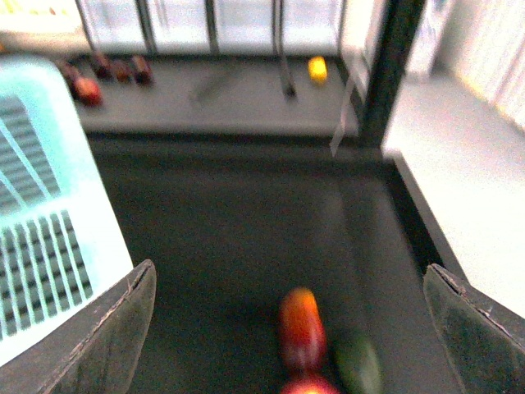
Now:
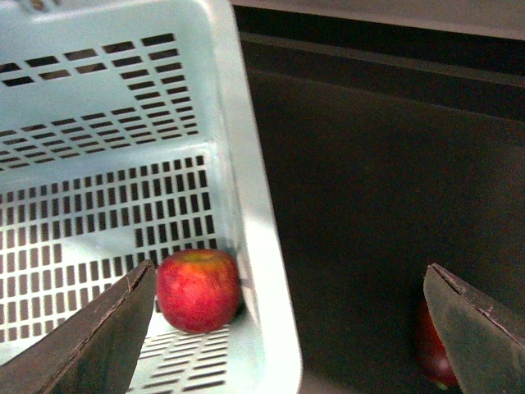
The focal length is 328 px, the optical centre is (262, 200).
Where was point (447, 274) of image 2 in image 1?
on the gripper
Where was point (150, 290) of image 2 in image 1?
on the gripper
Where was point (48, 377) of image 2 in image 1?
on the gripper
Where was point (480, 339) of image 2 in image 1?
on the gripper
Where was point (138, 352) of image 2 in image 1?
on the gripper
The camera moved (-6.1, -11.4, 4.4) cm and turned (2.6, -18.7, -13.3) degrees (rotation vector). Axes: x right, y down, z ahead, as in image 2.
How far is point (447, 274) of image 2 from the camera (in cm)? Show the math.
Same point in image 1: it moves with the camera, so can't triangulate
Estimated depth ≈ 9.2 cm
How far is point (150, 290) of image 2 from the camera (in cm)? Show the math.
Same point in image 1: it moves with the camera, so can't triangulate
Estimated depth ≈ 9.7 cm
